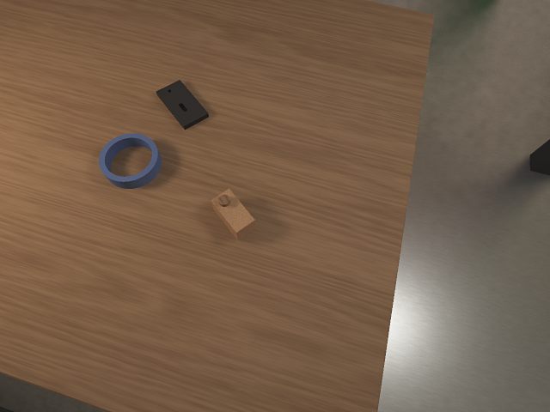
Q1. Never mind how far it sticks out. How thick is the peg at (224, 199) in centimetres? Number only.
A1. 1.7

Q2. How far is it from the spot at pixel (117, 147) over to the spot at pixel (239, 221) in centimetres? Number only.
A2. 26.0

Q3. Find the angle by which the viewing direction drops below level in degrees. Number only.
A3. 65

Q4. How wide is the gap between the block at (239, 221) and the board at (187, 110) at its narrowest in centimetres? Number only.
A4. 16.3

